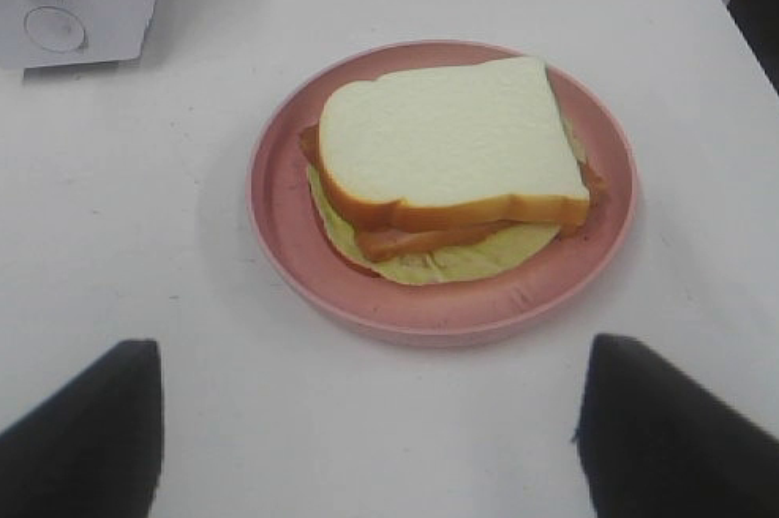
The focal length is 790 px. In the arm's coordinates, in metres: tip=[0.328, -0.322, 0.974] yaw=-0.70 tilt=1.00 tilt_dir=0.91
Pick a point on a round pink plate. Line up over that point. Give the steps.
Round pink plate: at (280, 212)
Going straight down, the gripper lands: below the image
Error right in the image ≈ -0.057 m
Error up in the image ≈ 0.203 m
Image right, in the arm's axes = (cos(yaw), sin(yaw)) = (cos(-0.70), sin(-0.70)) = (0.765, -0.644)
Image up, in the arm's axes = (-sin(yaw), cos(yaw)) = (0.644, 0.765)
Move = error right × image right + error up × image up = -0.057 × (0.765, -0.644) + 0.203 × (0.644, 0.765) = (0.087, 0.192) m
New position = tip + move = (0.328, -0.322) + (0.087, 0.192) = (0.415, -0.130) m
Distance to move = √(0.087² + 0.192²) = 0.211 m
Already lined up (within 0.02 m)? 0.211 ≥ 0.02, so no
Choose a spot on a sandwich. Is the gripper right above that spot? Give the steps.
Sandwich: at (449, 165)
Going straight down, the gripper lands: below the image
Error right in the image ≈ 0.035 m
Error up in the image ≈ 0.199 m
Image right, in the arm's axes = (cos(yaw), sin(yaw)) = (cos(-0.70), sin(-0.70)) = (0.765, -0.644)
Image up, in the arm's axes = (-sin(yaw), cos(yaw)) = (0.644, 0.765)
Move = error right × image right + error up × image up = 0.035 × (0.765, -0.644) + 0.199 × (0.644, 0.765) = (0.155, 0.130) m
New position = tip + move = (0.328, -0.322) + (0.155, 0.130) = (0.483, -0.192) m
Distance to move = √(0.155² + 0.130²) = 0.202 m
Lined up (within 0.02 m)? 0.202 ≥ 0.02, so no
